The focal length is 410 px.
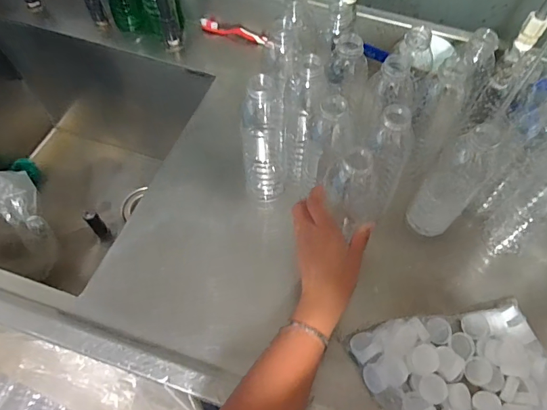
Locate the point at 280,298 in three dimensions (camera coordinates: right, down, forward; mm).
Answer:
(10, 127, 555)

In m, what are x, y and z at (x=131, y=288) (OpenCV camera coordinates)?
(-0.184, 0.109, 0.542)

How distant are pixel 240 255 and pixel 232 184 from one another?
0.117m

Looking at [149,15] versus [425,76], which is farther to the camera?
[149,15]

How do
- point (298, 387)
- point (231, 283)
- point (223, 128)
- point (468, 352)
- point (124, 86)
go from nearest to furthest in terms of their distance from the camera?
point (298, 387), point (468, 352), point (231, 283), point (223, 128), point (124, 86)

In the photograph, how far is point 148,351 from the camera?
1.641 feet

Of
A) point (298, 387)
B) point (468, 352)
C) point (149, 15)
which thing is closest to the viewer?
point (298, 387)

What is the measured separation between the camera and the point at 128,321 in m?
0.518

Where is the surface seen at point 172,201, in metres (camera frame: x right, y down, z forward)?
(-0.150, -0.005, 0.622)

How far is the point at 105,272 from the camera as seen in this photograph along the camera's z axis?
54.7 cm

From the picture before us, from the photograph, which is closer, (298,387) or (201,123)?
(298,387)

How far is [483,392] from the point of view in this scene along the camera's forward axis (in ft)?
1.522

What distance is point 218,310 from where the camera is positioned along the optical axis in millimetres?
543

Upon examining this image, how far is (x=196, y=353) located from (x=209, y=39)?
581mm

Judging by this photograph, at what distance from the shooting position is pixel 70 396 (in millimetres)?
783

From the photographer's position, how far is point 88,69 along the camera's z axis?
91.4cm

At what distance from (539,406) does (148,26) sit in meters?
0.861

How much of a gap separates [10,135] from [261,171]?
0.793 meters

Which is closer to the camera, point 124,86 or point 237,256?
point 237,256

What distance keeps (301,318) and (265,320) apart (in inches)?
5.16

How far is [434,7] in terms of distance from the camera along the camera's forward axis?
0.700 metres

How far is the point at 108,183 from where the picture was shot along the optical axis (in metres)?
1.045

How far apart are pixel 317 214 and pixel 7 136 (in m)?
0.907
